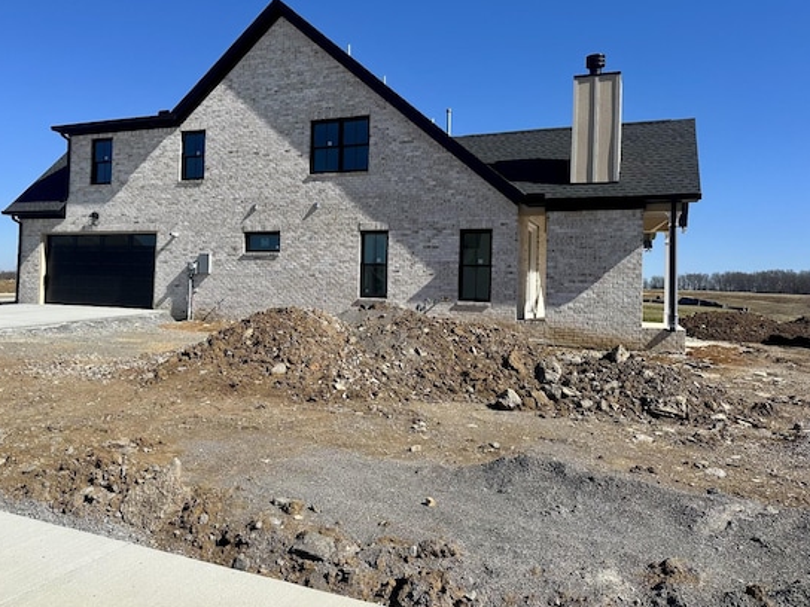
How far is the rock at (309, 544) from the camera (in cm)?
386.5
